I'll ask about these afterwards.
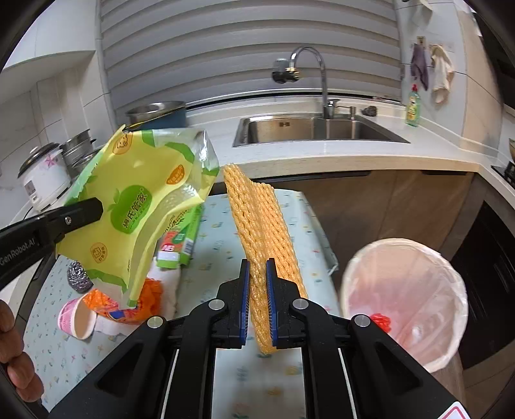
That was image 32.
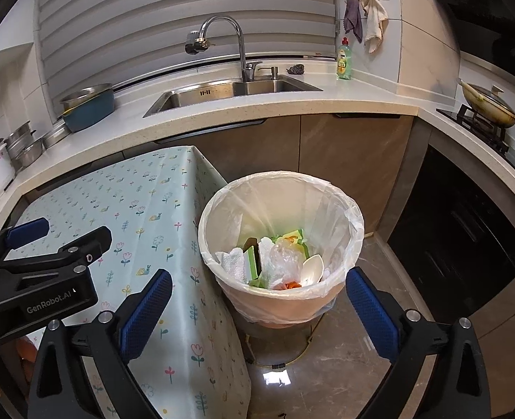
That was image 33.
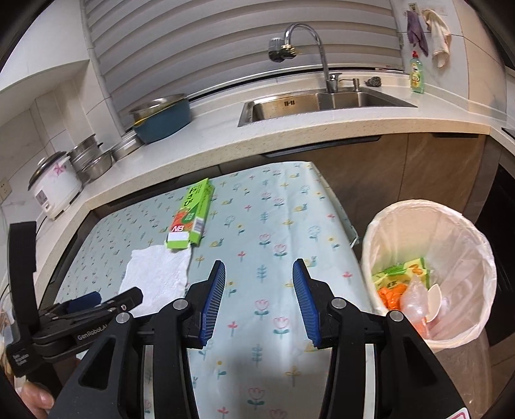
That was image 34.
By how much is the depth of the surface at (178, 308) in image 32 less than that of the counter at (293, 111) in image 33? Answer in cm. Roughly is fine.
29 centimeters
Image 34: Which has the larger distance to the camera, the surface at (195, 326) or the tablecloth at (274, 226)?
the tablecloth at (274, 226)
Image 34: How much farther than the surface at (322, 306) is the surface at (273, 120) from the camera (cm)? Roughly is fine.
about 40 centimeters
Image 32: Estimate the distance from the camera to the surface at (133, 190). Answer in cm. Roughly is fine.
about 14 centimeters
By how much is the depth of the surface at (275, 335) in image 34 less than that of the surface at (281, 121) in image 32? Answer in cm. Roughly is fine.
65 centimeters
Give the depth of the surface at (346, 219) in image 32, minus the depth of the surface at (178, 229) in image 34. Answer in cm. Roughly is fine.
25 centimeters
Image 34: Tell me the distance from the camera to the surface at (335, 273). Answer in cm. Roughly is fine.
about 20 centimeters
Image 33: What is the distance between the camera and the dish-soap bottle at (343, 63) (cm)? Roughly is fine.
about 79 centimeters
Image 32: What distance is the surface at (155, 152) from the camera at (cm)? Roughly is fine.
about 13 centimeters
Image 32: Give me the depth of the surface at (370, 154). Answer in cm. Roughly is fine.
about 41 centimeters
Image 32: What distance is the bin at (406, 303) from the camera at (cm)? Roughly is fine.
about 32 centimeters
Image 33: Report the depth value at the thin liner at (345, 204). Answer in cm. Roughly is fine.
about 34 centimeters
